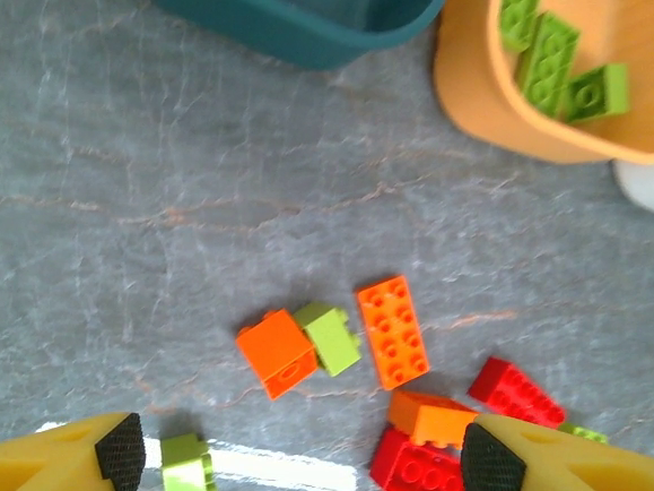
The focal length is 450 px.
[request] Turn the image a quarter turn anticlockwise: which of the small green brick at pixel <188, 480> or the orange square brick at pixel <277, 353> is then nearer the right-hand edge?
[reply] the small green brick
[request] Going to the loose legos after the small green brick at pixel <188, 480>, would the gripper head right or left?
[reply] right
[request] To slip past the loose legos without contact, should the gripper travel along the right or left part of the frame?
[reply] left
[request] Which direction should a lid resting on the orange square brick at pixel <277, 353> be shifted in the image to cover the red brick at pixel <421, 473> instead, right or left?
[reply] right
